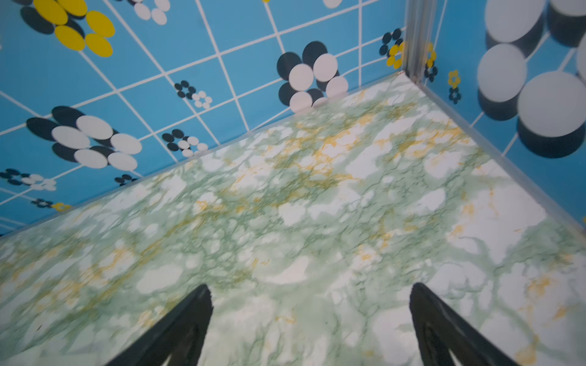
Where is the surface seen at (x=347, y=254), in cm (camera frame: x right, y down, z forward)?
(5.7, 9.7, 27.6)

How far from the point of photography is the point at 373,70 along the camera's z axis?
1.554 feet

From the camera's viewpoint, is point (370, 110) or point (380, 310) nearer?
point (380, 310)

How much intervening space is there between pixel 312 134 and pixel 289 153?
0.061 metres

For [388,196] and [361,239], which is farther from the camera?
[388,196]

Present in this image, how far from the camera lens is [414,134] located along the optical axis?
0.352 metres

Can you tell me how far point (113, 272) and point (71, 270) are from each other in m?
0.110

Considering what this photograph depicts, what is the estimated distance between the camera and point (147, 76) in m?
0.385

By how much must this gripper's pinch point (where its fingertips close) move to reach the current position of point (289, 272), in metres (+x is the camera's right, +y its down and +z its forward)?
(-0.020, 0.073, 0.188)

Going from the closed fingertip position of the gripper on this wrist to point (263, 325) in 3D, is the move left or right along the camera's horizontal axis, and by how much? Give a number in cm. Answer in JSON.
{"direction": "left", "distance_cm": 5.1}

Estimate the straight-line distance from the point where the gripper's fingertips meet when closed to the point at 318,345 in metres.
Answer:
0.189

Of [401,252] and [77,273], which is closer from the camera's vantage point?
[401,252]

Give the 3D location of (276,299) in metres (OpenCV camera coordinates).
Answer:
(-0.037, 0.151, 0.268)

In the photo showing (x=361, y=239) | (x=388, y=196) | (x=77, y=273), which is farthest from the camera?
(x=77, y=273)

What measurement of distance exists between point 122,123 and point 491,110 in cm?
70.0

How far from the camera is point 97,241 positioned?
16.43 inches

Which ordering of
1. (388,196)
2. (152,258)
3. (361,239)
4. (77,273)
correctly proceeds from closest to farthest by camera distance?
(361,239)
(388,196)
(152,258)
(77,273)

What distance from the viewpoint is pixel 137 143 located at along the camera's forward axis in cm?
47.3

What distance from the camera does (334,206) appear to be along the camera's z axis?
1.044ft

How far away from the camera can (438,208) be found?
0.910 feet

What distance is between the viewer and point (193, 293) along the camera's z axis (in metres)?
0.081

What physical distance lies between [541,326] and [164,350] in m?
0.311

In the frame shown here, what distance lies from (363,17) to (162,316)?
59.0cm

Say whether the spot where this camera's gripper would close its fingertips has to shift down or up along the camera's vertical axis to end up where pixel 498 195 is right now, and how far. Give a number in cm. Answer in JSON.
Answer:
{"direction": "up", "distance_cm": 2.8}

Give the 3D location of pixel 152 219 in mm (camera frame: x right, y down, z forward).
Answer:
(-306, 80, 409)

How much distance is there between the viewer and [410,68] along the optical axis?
471 millimetres

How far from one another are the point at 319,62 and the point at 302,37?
0.057m
